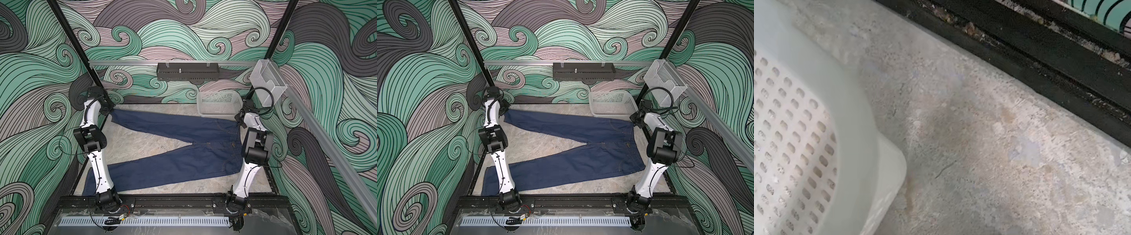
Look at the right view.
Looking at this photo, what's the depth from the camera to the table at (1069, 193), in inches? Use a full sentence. The table at (1069, 193) lies at roughly 6.3 in from the camera.
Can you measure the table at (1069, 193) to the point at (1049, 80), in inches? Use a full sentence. The distance from the table at (1069, 193) to the point at (1049, 80) is 2.7 in.
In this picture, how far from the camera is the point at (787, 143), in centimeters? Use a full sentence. From the viewpoint of this photo, the point at (787, 143) is 22.2 cm away.
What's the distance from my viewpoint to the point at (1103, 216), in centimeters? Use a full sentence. The estimated depth of the point at (1103, 216) from the camera is 15.2 cm.
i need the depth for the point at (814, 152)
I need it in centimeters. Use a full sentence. The point at (814, 152) sits 21.2 cm from the camera.
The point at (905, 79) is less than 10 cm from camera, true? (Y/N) N
